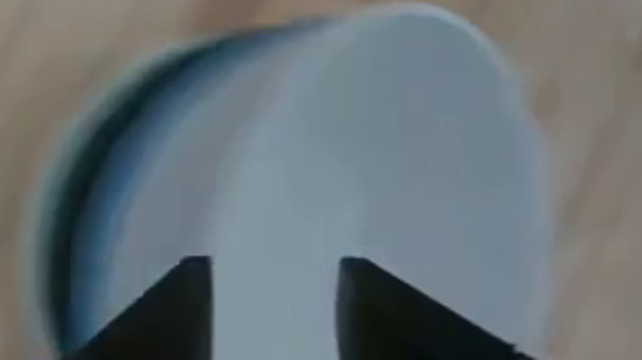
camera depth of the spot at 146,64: 298 mm
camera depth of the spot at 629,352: 530 mm
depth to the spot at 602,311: 506 mm
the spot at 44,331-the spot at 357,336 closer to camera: the spot at 357,336
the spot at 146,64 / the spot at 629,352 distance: 399 mm
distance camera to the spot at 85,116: 287 mm
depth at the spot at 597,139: 482 mm
